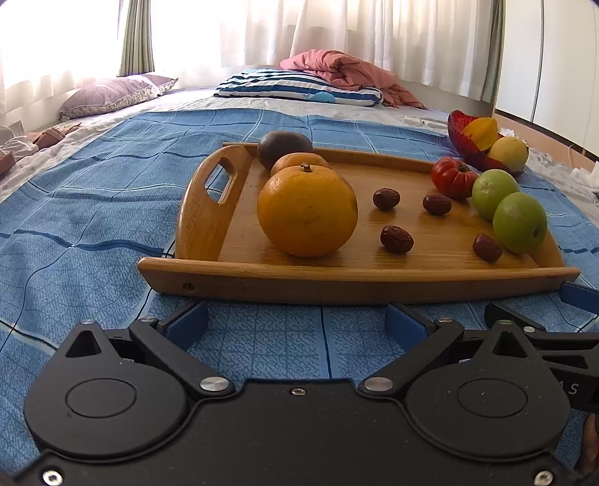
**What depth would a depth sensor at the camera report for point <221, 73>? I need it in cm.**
142.1 cm

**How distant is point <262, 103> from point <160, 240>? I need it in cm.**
81.6 cm

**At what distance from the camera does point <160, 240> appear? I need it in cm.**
19.6 cm

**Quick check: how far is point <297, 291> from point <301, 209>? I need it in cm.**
4.7 cm

